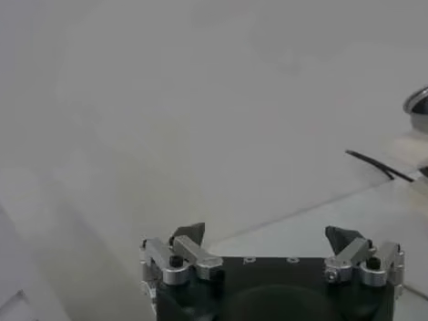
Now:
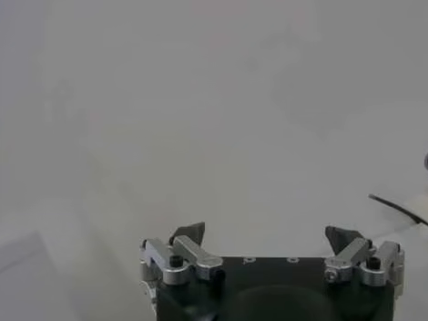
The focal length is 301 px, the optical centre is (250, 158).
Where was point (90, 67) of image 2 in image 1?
[46, 9]
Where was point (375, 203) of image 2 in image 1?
[352, 159]
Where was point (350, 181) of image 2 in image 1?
[327, 136]
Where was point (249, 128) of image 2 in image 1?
[224, 80]
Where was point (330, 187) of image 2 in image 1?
[307, 143]
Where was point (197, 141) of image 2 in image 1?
[168, 94]
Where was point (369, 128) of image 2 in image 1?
[348, 81]
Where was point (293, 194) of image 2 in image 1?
[270, 150]
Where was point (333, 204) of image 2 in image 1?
[310, 161]
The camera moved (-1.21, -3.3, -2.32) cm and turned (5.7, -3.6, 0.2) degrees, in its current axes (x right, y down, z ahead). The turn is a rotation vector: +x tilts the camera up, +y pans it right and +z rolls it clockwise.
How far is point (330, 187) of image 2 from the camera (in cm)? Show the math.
Same point in image 1: (307, 143)
Lens distortion: small
Corrected for the turn = (307, 143) rotated by (-5.7, 3.6, -0.2) degrees = (327, 173)
Disparity in y = 173 − 187 = -14 px
Pixels from centre = 173 − 158 = 15 px
Depth = (focal length × move down − pixels from centre × move ahead) ÷ disparity = (301 × (-3.3) − 15 × (-2.32)) ÷ (-14) = (-993.3 − (-34.8)) ÷ (-14) = -958.5 ÷ (-14) = 68.5 cm
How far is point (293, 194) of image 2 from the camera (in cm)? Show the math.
Same point in image 1: (270, 150)
Lens distortion: small
Corrected for the turn = (270, 150) rotated by (-5.7, 3.6, -0.2) degrees = (289, 180)
Disparity in y = 180 − 194 = -14 px
Pixels from centre = 180 − 158 = 22 px
Depth = (focal length × move down − pixels from centre × move ahead) ÷ disparity = (301 × (-3.3) − 22 × (-2.32)) ÷ (-14) = (-993.3 − (-51.04)) ÷ (-14) = -942.26 ÷ (-14) = 67.3 cm
